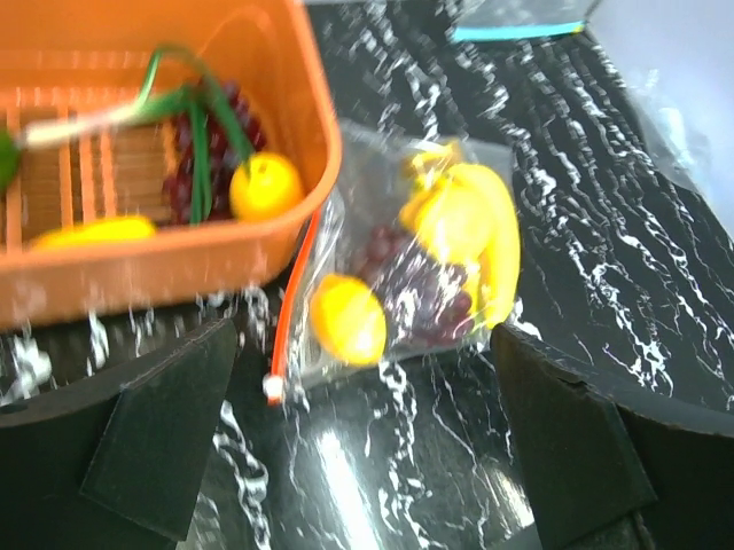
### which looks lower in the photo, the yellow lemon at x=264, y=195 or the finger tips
The finger tips.

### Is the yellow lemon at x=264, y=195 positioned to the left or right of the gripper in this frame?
Left.

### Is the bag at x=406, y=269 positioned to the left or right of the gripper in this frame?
Right.

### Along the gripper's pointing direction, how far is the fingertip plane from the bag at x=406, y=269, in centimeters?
About 18.2 centimeters.

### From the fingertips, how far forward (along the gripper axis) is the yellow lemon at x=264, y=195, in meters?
About 0.203 meters.

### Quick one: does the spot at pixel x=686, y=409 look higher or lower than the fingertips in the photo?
Lower.

